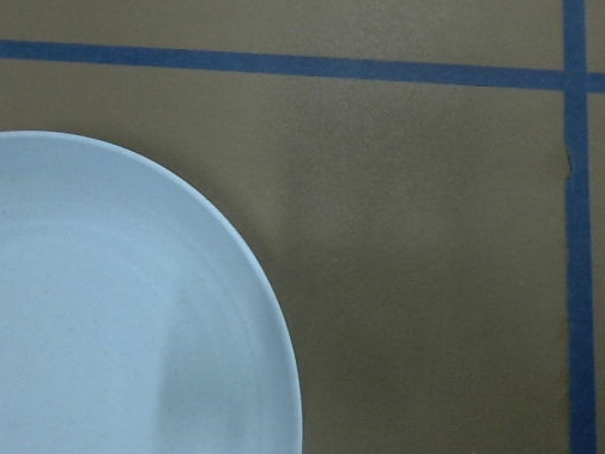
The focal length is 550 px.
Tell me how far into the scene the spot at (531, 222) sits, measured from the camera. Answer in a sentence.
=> Measured from the camera, the spot at (531, 222) is 23.0 cm away.
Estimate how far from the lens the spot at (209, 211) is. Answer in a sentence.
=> The range from the camera to the spot at (209, 211) is 21.0 cm.
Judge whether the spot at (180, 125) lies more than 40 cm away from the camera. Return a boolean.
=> false
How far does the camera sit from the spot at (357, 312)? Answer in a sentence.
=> The spot at (357, 312) sits 22.4 cm from the camera.
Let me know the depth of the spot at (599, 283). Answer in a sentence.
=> From the viewpoint of this photo, the spot at (599, 283) is 22.1 cm away.
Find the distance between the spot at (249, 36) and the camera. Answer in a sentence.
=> From the viewpoint of this photo, the spot at (249, 36) is 26.2 cm away.
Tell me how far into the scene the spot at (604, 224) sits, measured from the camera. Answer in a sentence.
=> The spot at (604, 224) is at a depth of 22.8 cm.
